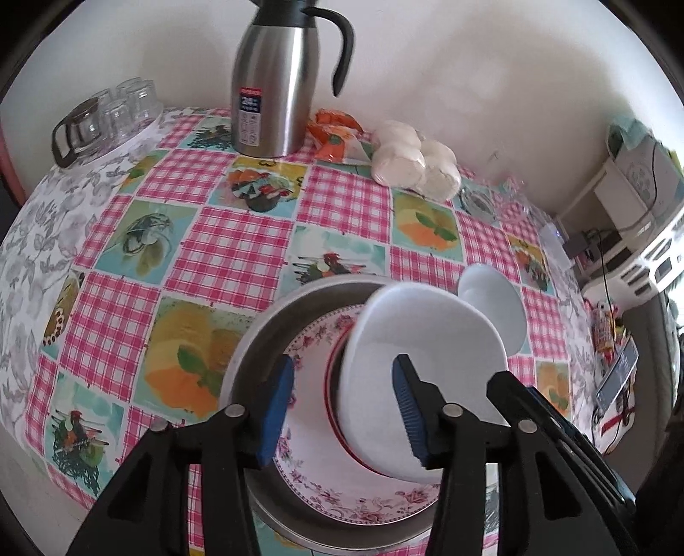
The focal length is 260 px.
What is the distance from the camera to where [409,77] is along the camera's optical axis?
1.220 ft

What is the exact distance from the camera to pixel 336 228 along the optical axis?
1.054ft

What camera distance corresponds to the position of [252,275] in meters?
0.27

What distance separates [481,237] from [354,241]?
232mm

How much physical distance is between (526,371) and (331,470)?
0.993 ft

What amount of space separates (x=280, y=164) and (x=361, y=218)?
0.15 m

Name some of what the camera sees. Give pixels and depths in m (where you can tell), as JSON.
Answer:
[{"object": "metal tray", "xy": [274, 315], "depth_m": 0.187}, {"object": "red-rimmed dish", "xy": [338, 428]}, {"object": "round white bowl", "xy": [496, 312], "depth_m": 0.288}, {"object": "floral plate", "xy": [342, 504], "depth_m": 0.148}, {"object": "tablecloth", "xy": [223, 251], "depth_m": 0.271}, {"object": "square white bowl", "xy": [423, 376]}]

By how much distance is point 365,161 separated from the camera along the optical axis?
1.225 feet

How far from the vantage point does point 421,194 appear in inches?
15.42

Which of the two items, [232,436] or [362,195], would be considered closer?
[232,436]

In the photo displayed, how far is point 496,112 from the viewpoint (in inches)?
15.50

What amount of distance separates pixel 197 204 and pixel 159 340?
0.591 ft

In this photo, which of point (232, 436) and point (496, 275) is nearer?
point (232, 436)

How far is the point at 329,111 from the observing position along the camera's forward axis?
15.14 inches

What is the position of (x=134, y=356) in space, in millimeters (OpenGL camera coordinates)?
(-205, -61, -196)

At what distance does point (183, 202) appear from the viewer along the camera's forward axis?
286 mm

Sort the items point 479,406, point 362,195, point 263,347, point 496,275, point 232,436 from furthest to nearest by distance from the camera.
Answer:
point 362,195
point 496,275
point 263,347
point 479,406
point 232,436

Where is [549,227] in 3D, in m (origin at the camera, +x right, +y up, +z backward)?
(0.491, 0.157, -0.458)
